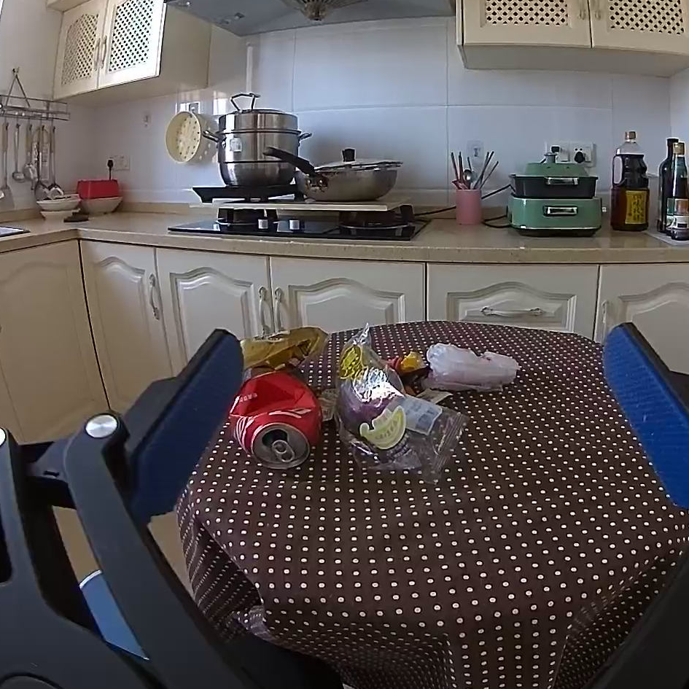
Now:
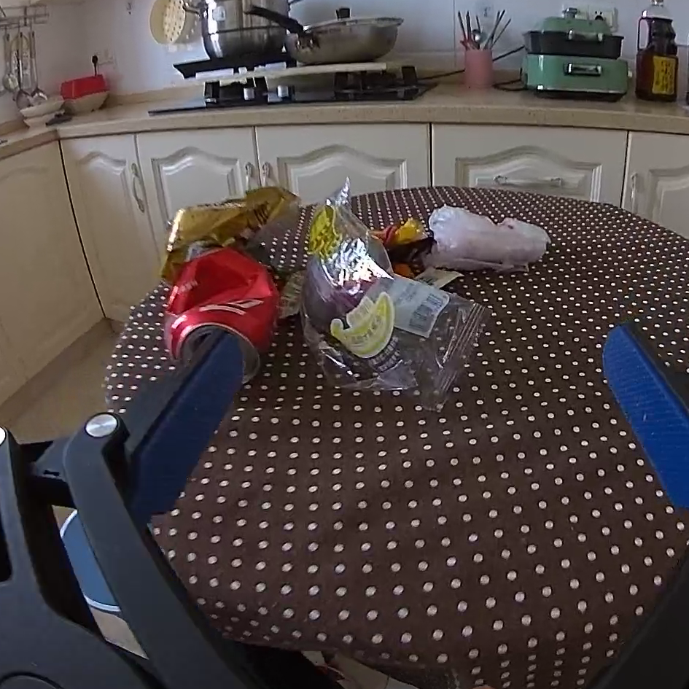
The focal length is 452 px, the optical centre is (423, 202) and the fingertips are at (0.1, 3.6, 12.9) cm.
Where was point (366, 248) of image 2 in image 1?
[386, 376]
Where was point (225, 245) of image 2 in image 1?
[277, 369]
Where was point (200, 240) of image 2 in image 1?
[257, 365]
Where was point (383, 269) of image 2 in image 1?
[397, 390]
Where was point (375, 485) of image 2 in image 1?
[394, 525]
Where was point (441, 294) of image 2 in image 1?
[436, 407]
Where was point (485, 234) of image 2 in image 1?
[469, 365]
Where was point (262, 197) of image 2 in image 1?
[303, 336]
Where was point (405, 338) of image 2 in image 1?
[412, 436]
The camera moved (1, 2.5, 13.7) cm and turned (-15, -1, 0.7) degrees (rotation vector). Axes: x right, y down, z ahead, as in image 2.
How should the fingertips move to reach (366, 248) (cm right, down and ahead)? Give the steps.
In image 1: (386, 376)
Lens distortion: small
With the camera's turn undone = (386, 376) rotated by (15, 1, -0.7) degrees = (397, 250)
Shift in x = 397 - 366 = 31 px
Pixels from centre = 397 - 423 = -26 px
Depth = (focal length * move right - pixels from centre * move ahead) / shift = (452 * 1 - (-26) * 13.7) / 31 = (452 - (-356.2)) / 31 = 808.2 / 31 = 26.1 cm
Right of the camera = (x - centre x) * depth / focal length = (366 - 423) * 26.1 / 452 = -3.3 cm
Down from the camera = (y - centre y) * depth / focal length = (248 - 202) * 26.1 / 452 = 2.7 cm
From the fingertips = (right, down, depth) - fingertips = (-3.3, 2.7, 26.1) - (0.1, 3.6, 12.9) = (-3.4, -0.9, 13.2) cm
If I closed now, would that point be between the fingertips? no
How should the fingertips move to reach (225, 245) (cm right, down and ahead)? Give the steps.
In image 1: (277, 369)
Lens distortion: large, but it has little effect on this depth
With the camera's turn undone = (277, 369) rotated by (15, 1, -0.7) degrees = (295, 245)
Shift in x = 295 - 225 = 70 px
Pixels from centre = 295 - 423 = -128 px
Depth = (focal length * move right - pixels from centre * move ahead) / shift = (452 * 1 - (-128) * 13.7) / 70 = (452 - (-1753.6)) / 70 = 2205.6 / 70 = 31.5 cm
Right of the camera: about -14.8 cm
Down from the camera: about 3.2 cm
From the fingertips = (right, down, depth) - fingertips = (-14.8, 3.2, 31.5) - (0.1, 3.6, 12.9) = (-14.9, -0.4, 18.6) cm
If I closed now, would that point be between the fingertips? no
